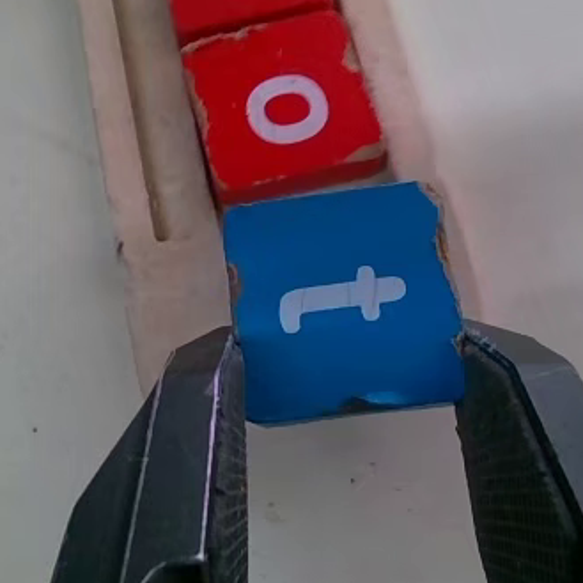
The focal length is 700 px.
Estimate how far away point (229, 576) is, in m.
0.064
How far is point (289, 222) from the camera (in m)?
0.101
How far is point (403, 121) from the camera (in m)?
0.131
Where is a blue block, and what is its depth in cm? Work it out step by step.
Location: (348, 310)
Edges: (234, 317), (450, 289)
Apparent size = sqrt((450 - 234)^2 + (317 - 289)^2) = 218 px
True size ≈ 3.0 cm
Depth = focal length * true size / apparent size = 700 * 3.0 / 218 = 9.6 cm
